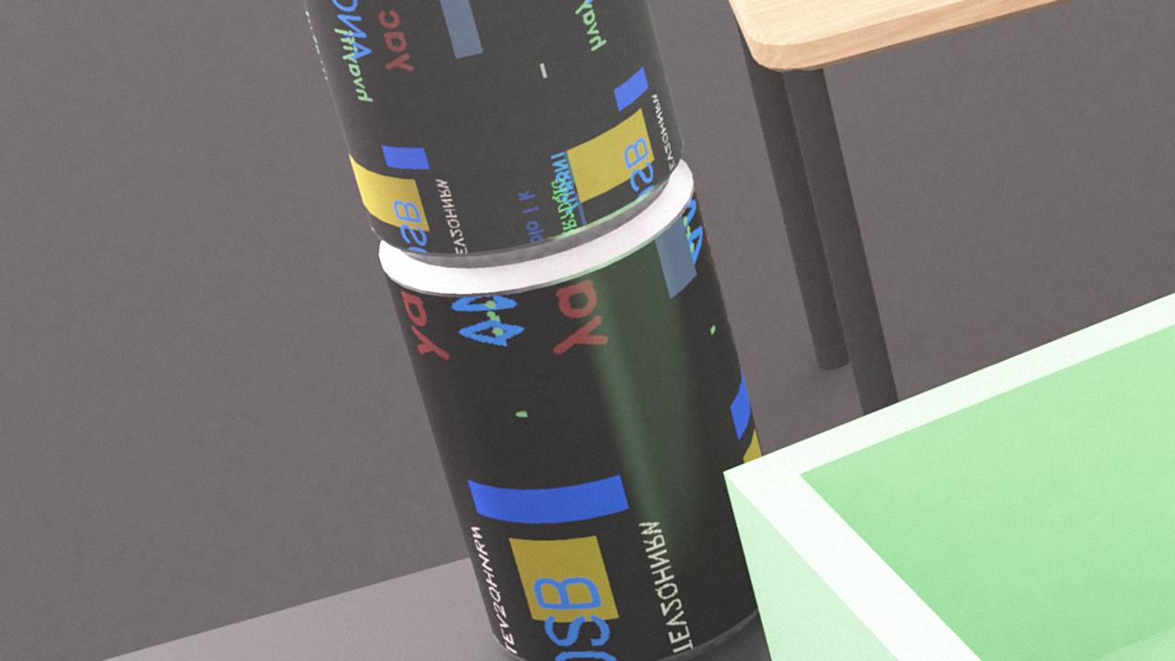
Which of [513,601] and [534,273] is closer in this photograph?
[534,273]

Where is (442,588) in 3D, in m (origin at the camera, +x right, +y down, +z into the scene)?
(-0.036, 0.065, 0.842)

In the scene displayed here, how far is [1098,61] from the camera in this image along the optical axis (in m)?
3.282

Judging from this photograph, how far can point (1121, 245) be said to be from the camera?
9.596ft

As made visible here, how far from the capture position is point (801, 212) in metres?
2.785

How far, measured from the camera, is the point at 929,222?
3.056 m

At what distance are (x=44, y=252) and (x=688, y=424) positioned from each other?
9.182 feet

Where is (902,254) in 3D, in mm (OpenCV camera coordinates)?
(283, -68, 3011)

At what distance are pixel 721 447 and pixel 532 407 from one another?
49 mm

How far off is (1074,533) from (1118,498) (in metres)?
0.012

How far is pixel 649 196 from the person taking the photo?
0.744m

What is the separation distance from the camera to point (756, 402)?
2832 millimetres

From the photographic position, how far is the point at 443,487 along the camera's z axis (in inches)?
111.50

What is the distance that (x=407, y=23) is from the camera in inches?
28.01

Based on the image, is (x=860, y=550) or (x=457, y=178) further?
(x=457, y=178)

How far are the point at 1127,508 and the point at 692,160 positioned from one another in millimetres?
2586

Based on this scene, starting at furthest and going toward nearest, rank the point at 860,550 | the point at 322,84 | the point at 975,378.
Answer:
the point at 322,84 → the point at 975,378 → the point at 860,550
